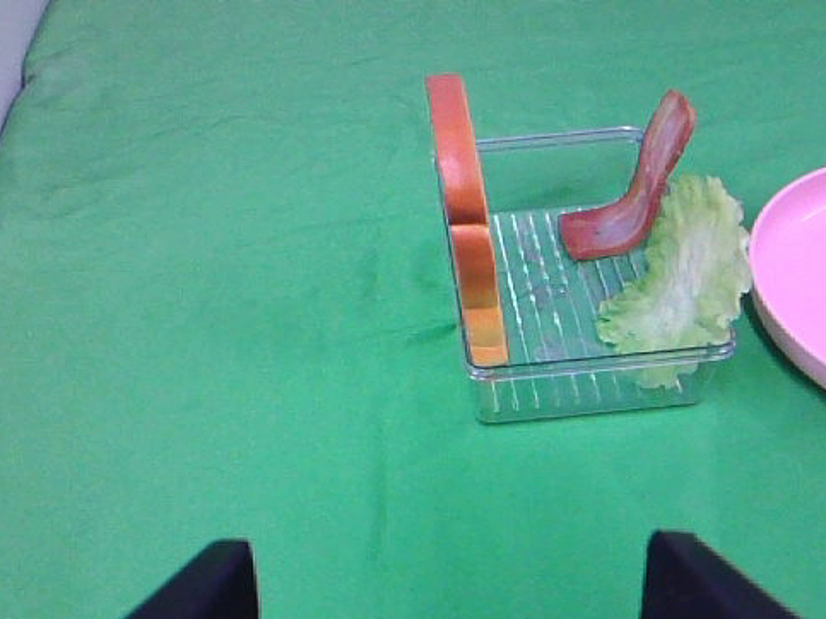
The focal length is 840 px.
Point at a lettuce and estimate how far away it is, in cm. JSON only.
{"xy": [684, 300], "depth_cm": 45.1}
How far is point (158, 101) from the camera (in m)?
0.655
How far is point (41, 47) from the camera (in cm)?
71.5
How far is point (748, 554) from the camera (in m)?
0.390
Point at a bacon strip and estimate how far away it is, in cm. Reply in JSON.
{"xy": [609, 229], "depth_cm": 53.5}
